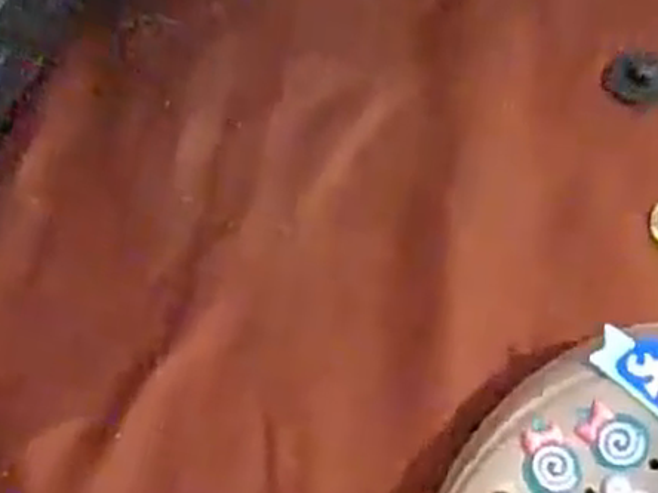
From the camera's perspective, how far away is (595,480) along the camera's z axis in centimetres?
34.0

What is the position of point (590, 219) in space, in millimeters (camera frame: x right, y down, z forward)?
(108, -11, 431)

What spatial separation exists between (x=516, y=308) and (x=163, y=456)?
0.151 metres

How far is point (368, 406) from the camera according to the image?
397 mm

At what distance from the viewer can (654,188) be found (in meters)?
0.430

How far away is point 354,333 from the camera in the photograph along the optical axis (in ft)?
1.360

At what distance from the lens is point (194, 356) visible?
0.403 meters

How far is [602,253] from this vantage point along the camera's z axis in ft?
1.388

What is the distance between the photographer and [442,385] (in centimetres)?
40.1

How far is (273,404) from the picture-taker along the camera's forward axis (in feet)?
1.294

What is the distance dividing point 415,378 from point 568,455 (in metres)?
0.083

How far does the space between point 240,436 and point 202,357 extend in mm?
36

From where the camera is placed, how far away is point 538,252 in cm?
42.9

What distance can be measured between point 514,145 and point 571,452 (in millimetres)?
161

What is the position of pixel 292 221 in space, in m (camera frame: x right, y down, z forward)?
(-0.016, -0.010, 0.446)

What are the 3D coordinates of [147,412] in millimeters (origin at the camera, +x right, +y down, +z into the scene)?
(-70, 64, 394)

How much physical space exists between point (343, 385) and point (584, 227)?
4.77 inches
